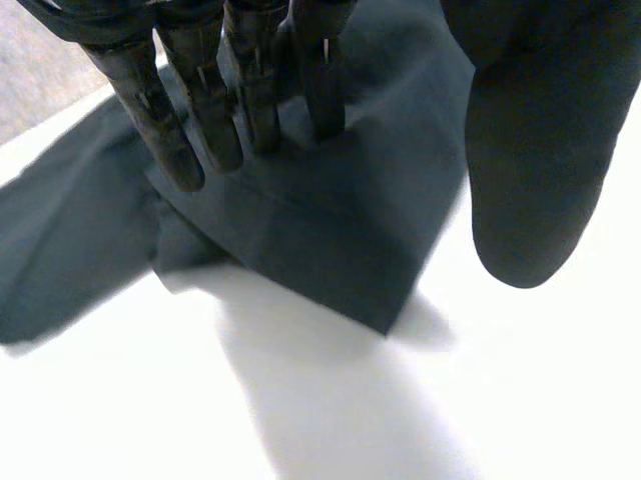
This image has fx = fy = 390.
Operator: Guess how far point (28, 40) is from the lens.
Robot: The depth is 23.9 inches.
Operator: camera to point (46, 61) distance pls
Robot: That's 24.8 inches.
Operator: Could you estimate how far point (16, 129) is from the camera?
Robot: Point (16, 129) sits about 25.4 inches away.
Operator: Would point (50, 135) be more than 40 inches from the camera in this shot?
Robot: no
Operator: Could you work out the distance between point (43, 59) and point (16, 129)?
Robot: Somewhere around 4.9 inches.
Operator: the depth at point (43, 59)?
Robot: 24.7 inches, roughly.
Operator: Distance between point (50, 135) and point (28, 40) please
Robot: Looks like 6.5 inches.
